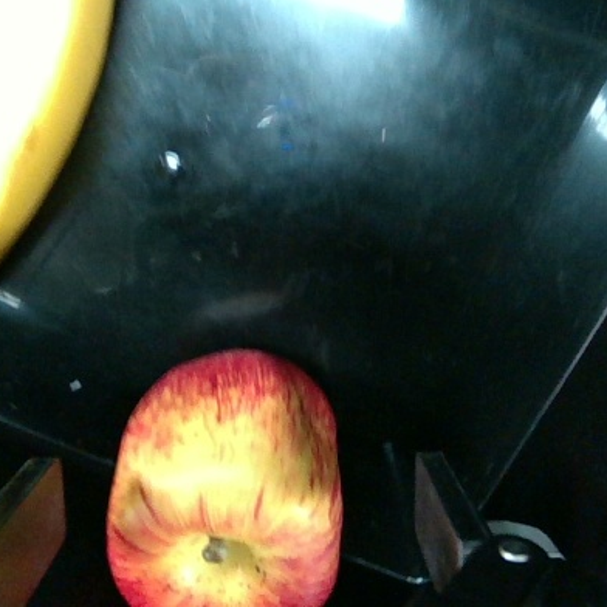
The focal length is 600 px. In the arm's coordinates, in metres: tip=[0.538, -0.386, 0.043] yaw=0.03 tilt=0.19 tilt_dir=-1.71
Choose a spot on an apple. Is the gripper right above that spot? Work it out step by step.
Apple: pixel (225, 491)
Going straight down, the gripper lands at: (242, 468)
Offset right in the picture ≈ -0.002 m
Offset up in the picture ≈ 0.008 m (measured in the arm's xy plane; from this camera angle, the point appears below the landing spot)
Picture right, in the arm's axes = (cos(yaw), sin(yaw)) = (cos(0.03), sin(0.03)) = (1.000, 0.030)
Picture up, in the arm's axes = (-sin(yaw), cos(yaw)) = (-0.030, 1.000)
Move = offset right * picture right + offset up * picture up = -0.002 * (1.000, 0.030) + 0.008 * (-0.030, 1.000) = (-0.002, 0.008) m
Target = tip + move = (0.538, -0.386) + (-0.002, 0.008) = (0.536, -0.378) m
Length of the move = sqrt((-0.002)^2 + 0.008^2) = 0.008 m
Lined up (within 0.02 m)? 0.008 < 0.02, so yes
